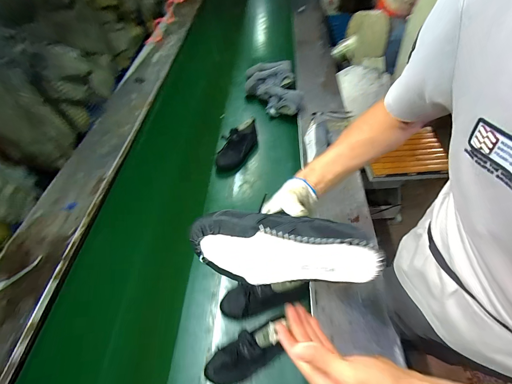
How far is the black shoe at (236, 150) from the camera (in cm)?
98.7
